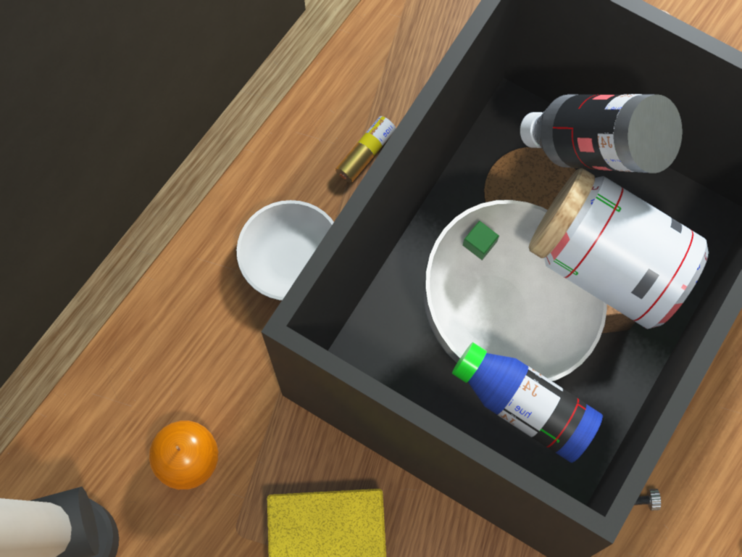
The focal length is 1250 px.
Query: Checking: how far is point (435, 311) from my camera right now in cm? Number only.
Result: 106.3
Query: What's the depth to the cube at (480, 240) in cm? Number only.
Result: 105.5
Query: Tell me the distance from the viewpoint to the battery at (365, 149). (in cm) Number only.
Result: 120.4
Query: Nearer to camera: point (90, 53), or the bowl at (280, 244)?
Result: bowl at (280, 244)
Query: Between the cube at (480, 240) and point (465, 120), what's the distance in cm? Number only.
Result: 16.9
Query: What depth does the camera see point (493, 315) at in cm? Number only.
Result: 109.2
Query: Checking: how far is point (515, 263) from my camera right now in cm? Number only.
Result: 110.6
